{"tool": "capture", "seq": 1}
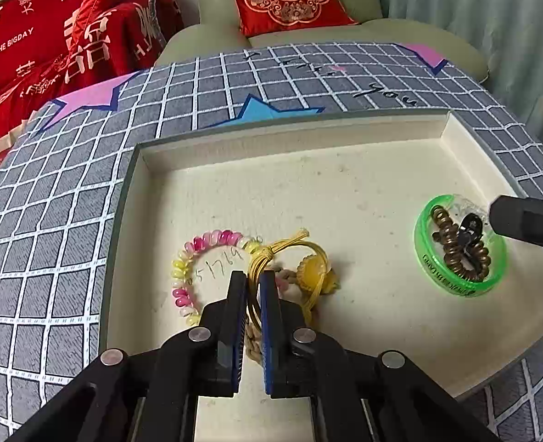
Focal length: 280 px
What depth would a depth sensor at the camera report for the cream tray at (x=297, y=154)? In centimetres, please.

23.2

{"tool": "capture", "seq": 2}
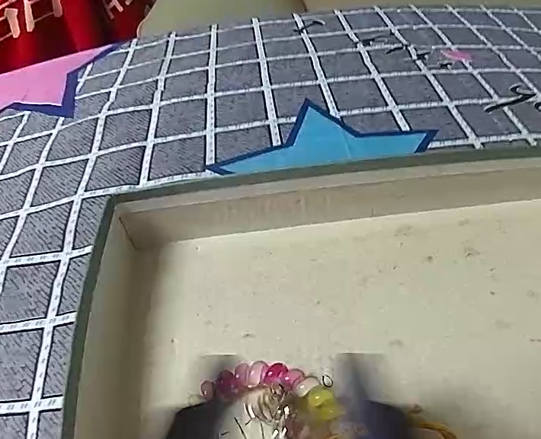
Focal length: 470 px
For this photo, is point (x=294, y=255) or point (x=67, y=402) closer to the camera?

point (x=67, y=402)

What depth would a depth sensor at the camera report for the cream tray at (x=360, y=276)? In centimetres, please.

19.9

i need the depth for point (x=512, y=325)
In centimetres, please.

17.3

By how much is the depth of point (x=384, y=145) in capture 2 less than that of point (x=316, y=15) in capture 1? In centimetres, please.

50.2

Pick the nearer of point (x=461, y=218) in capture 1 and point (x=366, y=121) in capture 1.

point (x=461, y=218) in capture 1

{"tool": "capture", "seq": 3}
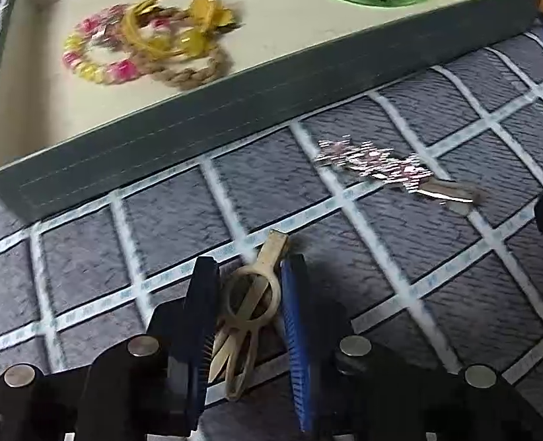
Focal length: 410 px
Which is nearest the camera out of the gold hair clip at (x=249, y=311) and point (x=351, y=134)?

gold hair clip at (x=249, y=311)

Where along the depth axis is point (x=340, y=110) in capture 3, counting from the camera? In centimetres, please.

16.6

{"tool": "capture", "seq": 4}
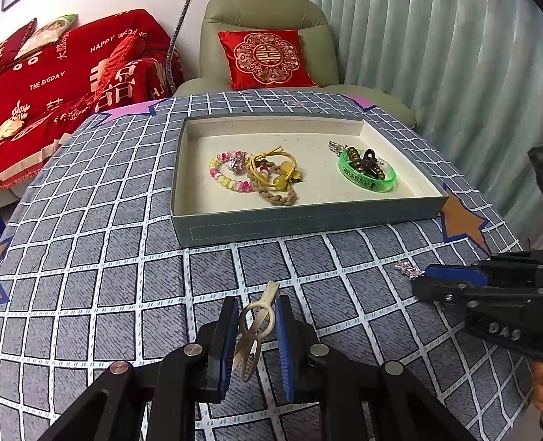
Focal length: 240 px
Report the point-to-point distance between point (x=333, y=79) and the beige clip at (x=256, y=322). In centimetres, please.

144.8

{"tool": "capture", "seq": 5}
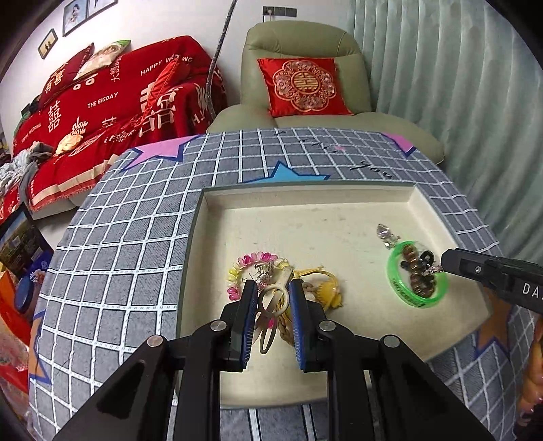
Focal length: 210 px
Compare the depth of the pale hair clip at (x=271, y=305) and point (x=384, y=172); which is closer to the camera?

pale hair clip at (x=271, y=305)

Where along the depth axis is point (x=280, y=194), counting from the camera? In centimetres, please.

24.4

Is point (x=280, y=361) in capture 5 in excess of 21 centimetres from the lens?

no

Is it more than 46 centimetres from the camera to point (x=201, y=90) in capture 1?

no

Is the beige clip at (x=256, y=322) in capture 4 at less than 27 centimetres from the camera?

yes

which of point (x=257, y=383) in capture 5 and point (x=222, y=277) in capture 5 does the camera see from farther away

point (x=222, y=277) in capture 5

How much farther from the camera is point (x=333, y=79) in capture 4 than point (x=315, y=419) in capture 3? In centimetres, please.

113.8

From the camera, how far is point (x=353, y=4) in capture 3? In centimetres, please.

20.3

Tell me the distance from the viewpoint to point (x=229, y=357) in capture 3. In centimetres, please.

12.2

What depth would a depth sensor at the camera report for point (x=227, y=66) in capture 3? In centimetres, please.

18.4

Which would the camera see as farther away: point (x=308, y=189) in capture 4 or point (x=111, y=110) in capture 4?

point (x=111, y=110) in capture 4

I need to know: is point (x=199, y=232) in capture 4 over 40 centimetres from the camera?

no

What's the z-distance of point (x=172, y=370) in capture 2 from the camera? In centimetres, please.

17.6

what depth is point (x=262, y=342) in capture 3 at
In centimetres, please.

12.5

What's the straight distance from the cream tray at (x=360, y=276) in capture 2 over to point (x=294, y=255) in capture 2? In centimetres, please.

3.2

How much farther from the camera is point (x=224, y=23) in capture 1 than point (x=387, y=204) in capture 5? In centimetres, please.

52.0

